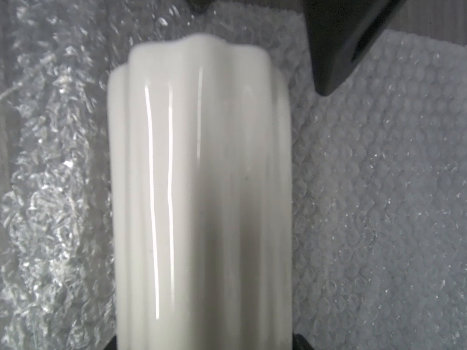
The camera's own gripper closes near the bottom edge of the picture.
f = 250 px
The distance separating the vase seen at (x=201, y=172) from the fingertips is 0.066 meters.
